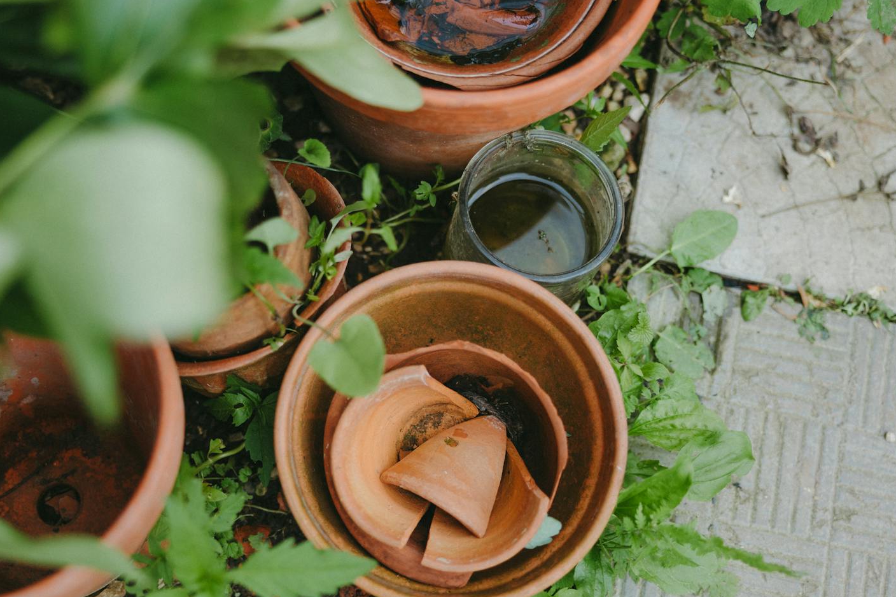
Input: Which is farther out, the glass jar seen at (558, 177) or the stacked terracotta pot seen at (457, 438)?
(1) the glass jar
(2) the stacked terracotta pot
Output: (1) the glass jar
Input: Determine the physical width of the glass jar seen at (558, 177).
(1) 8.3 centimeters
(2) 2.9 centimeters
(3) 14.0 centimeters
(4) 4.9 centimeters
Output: (1) 8.3 centimeters
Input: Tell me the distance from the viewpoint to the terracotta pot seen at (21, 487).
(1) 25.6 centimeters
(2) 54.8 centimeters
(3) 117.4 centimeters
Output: (2) 54.8 centimeters
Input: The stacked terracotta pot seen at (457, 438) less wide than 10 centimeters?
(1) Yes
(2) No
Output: (2) No
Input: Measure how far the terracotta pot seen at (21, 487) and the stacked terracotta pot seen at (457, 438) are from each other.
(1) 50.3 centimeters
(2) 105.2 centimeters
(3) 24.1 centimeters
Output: (3) 24.1 centimeters
